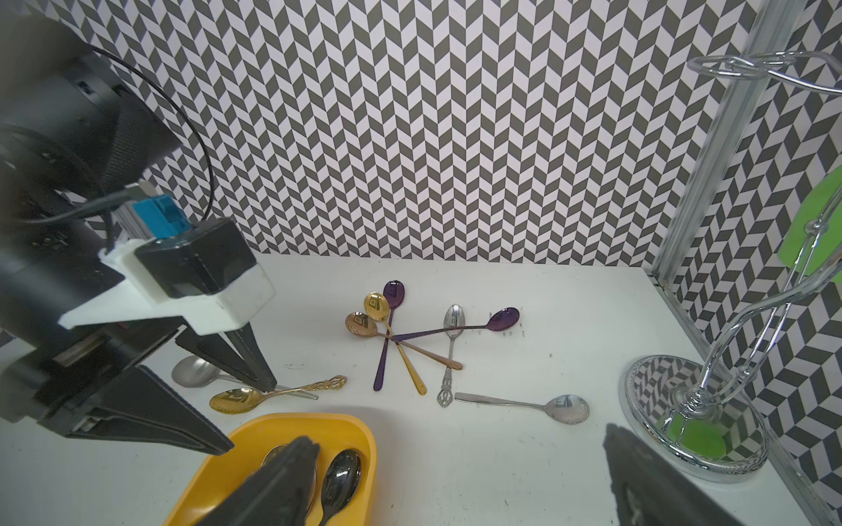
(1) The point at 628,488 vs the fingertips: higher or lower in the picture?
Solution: lower
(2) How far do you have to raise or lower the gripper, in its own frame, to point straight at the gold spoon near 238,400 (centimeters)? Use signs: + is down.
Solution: 22.5
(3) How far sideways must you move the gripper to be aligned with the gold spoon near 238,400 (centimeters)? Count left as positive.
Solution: 26.8
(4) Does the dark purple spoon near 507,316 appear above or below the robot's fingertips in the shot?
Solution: above
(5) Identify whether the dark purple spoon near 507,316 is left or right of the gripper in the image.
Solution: right
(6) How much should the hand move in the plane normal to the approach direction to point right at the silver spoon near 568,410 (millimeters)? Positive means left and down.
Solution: [-162, 228]
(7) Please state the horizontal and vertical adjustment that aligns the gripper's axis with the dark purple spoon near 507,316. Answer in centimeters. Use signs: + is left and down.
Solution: [-11.1, 19.4]
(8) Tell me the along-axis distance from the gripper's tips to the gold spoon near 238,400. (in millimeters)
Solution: 213
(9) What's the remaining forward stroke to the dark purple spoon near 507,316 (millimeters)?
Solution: 353
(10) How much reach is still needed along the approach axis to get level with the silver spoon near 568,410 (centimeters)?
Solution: 20.6
